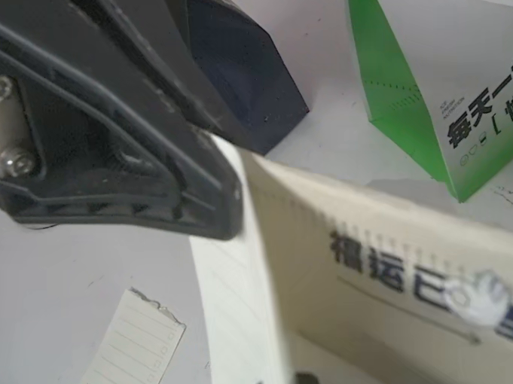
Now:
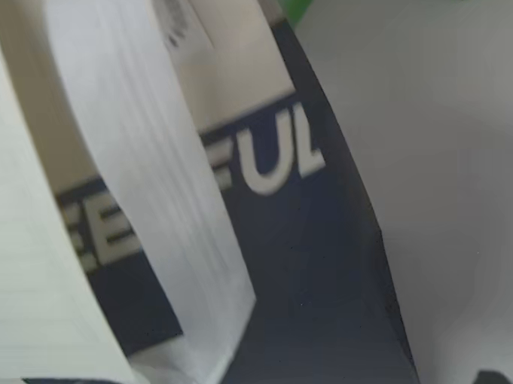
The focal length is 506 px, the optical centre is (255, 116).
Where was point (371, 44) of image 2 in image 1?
out of view
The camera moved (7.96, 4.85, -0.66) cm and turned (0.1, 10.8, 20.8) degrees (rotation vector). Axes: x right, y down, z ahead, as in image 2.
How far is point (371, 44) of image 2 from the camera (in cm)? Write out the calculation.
Same point in image 1: out of view, so can't triangulate
Depth ≈ 36.2 cm
